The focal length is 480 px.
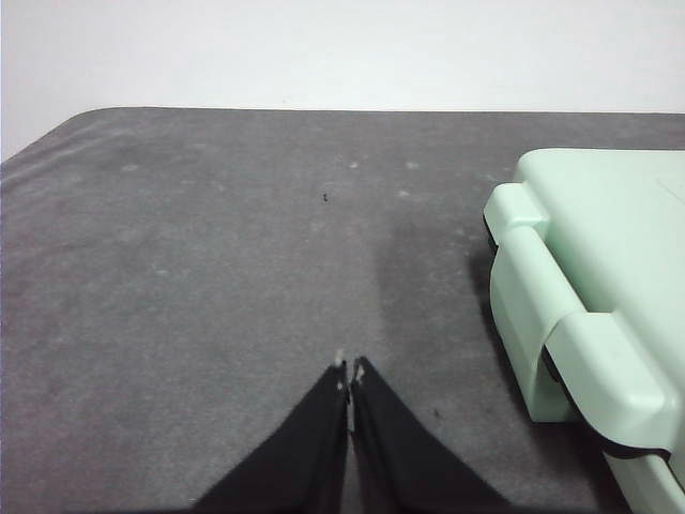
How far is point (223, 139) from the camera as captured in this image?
0.583m

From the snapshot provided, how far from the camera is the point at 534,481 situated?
0.222 m

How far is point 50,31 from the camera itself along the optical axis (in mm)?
627

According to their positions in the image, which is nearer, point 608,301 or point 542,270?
point 608,301

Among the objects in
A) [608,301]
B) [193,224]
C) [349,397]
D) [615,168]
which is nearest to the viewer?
[349,397]

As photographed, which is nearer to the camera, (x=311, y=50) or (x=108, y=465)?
(x=108, y=465)

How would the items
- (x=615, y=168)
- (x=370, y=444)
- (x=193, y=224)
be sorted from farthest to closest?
(x=193, y=224)
(x=615, y=168)
(x=370, y=444)

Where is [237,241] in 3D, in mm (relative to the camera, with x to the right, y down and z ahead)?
(-91, -13, 389)

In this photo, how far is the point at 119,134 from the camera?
1.947 ft

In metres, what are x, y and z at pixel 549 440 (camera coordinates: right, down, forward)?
(0.098, 0.090, 0.240)

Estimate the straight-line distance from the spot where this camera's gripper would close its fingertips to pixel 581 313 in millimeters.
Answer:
124

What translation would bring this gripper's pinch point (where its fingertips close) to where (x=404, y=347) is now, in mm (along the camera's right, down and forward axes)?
(31, 25, 170)

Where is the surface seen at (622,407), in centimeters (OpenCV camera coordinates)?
(9.2, 5.1, 16.6)

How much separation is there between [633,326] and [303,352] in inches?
6.76

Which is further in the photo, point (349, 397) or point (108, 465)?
point (108, 465)

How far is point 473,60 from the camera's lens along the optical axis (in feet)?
2.162

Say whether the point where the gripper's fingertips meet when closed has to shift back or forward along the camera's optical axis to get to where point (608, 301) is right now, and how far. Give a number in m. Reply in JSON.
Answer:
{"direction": "forward", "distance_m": 0.082}

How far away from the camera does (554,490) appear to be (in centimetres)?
21.8

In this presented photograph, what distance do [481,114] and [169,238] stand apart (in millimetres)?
475

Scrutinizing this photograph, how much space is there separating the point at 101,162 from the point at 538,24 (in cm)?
56.1

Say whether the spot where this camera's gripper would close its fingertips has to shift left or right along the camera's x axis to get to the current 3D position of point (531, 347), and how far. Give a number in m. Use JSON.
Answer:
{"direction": "right", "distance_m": 0.082}

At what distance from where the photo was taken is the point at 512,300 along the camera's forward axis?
25.1cm

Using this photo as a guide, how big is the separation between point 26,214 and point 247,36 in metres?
0.362

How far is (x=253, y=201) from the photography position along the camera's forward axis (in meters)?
0.447

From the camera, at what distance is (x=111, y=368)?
0.900 ft

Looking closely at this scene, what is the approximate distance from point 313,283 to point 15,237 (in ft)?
0.810

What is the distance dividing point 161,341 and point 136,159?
303mm
